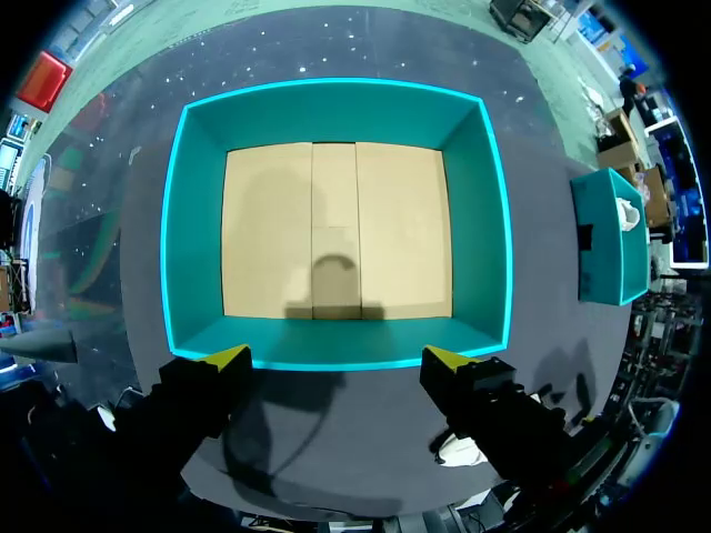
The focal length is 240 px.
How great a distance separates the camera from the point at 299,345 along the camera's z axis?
23.8 centimetres

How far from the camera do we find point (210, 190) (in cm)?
28.5

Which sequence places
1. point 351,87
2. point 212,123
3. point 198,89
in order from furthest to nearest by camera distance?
point 198,89
point 212,123
point 351,87

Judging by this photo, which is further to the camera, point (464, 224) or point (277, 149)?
point (277, 149)

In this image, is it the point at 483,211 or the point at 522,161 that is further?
the point at 522,161

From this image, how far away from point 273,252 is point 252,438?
0.360m

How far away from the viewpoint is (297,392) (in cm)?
33.8

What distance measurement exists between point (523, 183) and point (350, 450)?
0.613 meters

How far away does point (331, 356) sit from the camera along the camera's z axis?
21.3 centimetres

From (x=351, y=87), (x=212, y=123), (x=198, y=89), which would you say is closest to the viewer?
(x=351, y=87)

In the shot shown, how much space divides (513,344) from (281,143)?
0.547 metres

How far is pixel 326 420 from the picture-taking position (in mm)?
340

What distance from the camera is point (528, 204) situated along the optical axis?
34.7 cm

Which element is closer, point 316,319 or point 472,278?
point 472,278

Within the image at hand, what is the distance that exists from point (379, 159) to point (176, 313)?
1.130 feet

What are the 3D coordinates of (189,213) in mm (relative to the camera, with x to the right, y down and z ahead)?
(-193, -64, 237)

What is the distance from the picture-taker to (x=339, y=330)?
0.288 meters

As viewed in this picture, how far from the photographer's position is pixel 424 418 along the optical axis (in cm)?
34.7

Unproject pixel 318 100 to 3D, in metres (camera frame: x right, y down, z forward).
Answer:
(-0.034, -0.195, 0.226)

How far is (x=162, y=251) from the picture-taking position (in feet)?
0.636

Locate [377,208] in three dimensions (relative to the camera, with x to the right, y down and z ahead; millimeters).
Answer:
(44, -84, 334)

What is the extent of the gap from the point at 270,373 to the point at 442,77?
0.640 m

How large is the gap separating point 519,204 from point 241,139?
0.493m
